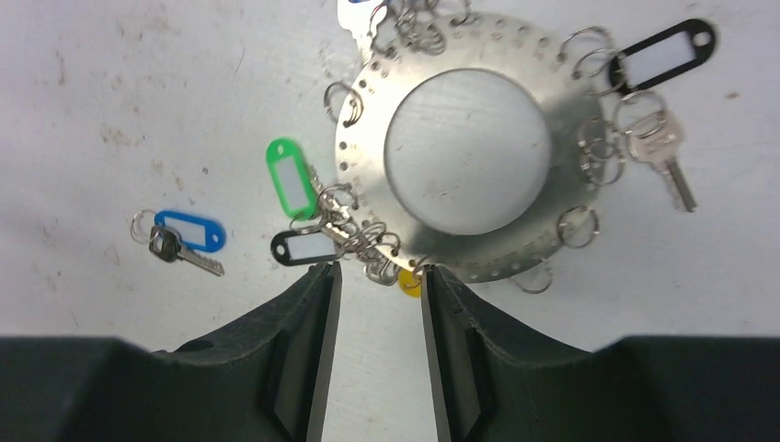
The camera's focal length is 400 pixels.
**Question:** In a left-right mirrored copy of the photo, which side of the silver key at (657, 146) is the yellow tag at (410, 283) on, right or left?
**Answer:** right

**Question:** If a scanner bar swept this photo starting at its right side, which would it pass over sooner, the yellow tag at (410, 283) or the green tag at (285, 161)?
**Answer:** the yellow tag

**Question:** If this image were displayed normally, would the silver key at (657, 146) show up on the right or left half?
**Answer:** right

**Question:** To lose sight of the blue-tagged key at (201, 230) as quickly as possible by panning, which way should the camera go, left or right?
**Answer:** right

